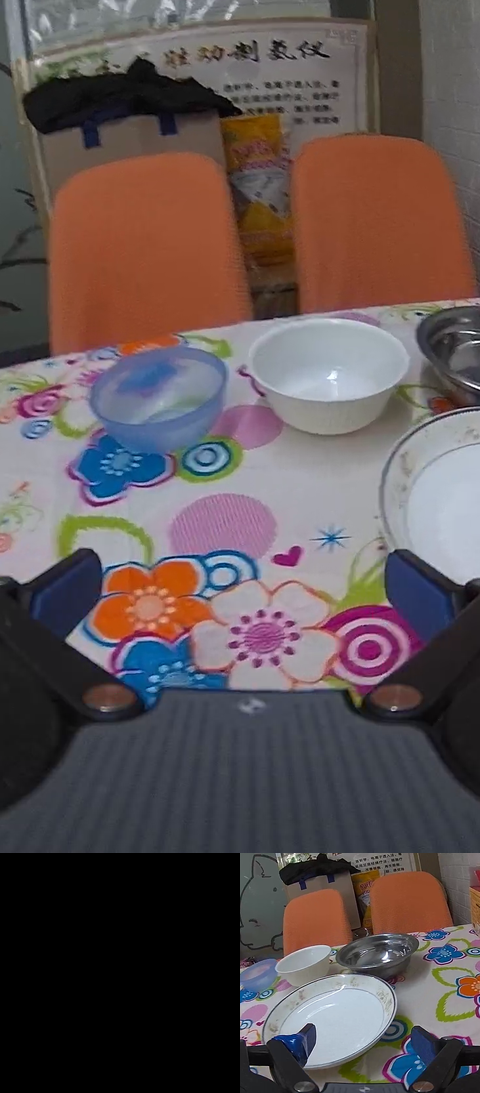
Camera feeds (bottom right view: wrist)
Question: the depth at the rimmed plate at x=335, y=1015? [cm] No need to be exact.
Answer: 28 cm.

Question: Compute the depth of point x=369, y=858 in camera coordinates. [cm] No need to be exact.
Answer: Depth: 120 cm.

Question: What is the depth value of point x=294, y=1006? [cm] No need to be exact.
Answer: The depth is 29 cm.

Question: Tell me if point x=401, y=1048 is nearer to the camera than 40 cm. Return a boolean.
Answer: true

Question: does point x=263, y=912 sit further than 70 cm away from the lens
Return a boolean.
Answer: true

